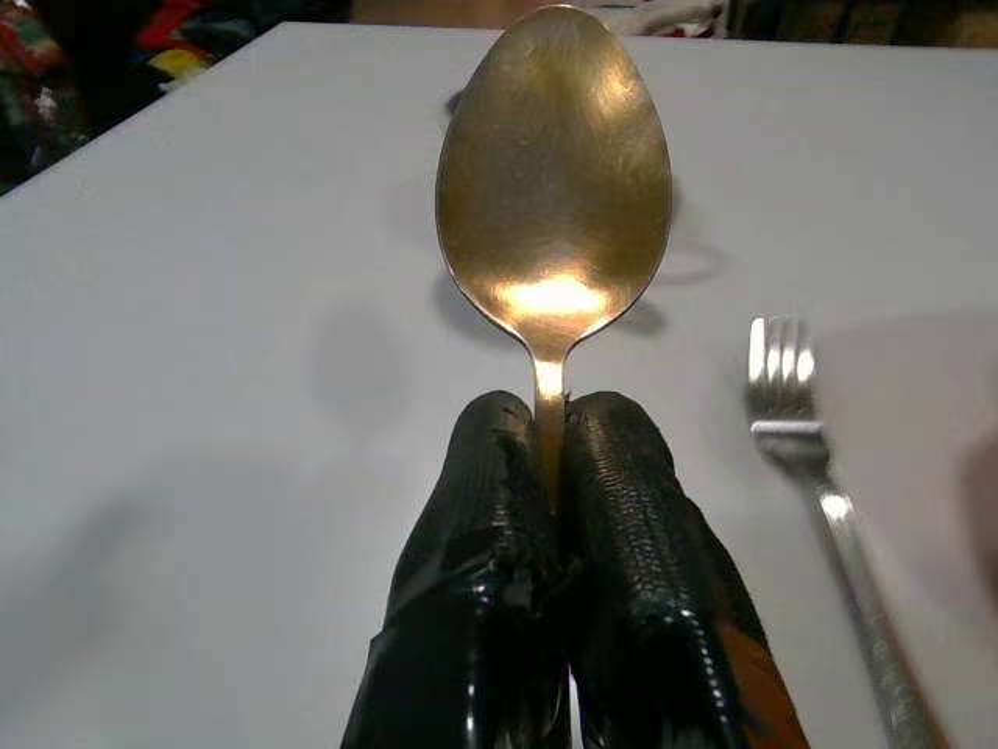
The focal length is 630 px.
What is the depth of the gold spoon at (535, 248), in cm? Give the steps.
Real size ≈ 4.3 cm
Edge pixels: (436, 207), (641, 293)
Size in the image = sqrt((641 - 436)^2 + (293 - 207)^2) = 222 px
Depth = focal length * real size / size in the image = 630 * 4.3 / 222 = 12.2 cm
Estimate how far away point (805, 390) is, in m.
0.230
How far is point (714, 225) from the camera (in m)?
0.334
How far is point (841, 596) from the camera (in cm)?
18.4
